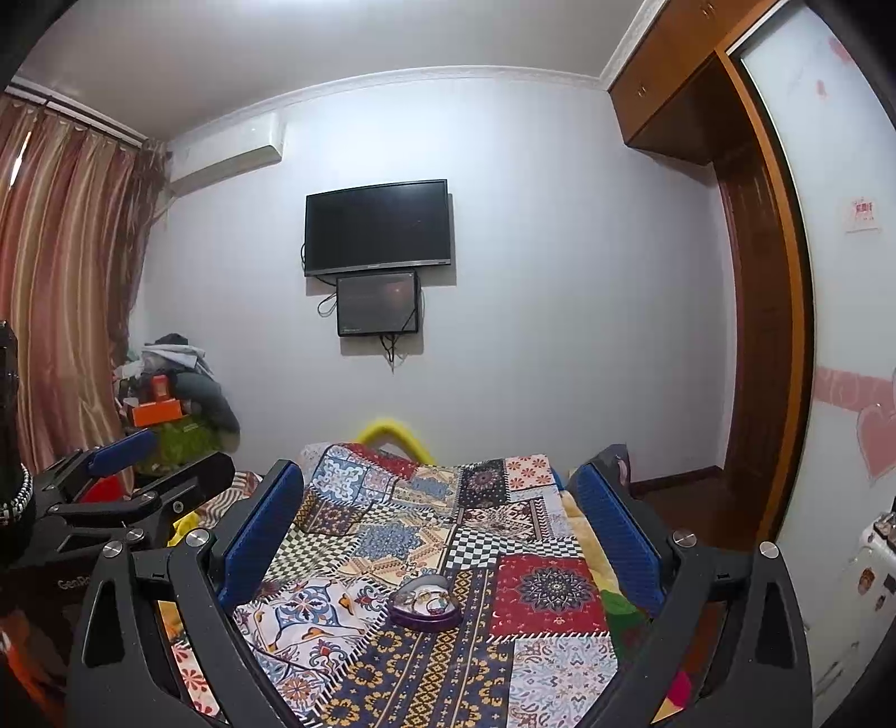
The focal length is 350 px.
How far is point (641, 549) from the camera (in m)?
0.079
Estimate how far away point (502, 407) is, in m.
1.656
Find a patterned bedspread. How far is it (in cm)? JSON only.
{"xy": [530, 658], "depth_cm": 28.0}
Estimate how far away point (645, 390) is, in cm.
161.3
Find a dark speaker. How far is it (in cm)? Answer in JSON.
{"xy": [374, 304], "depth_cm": 156.4}
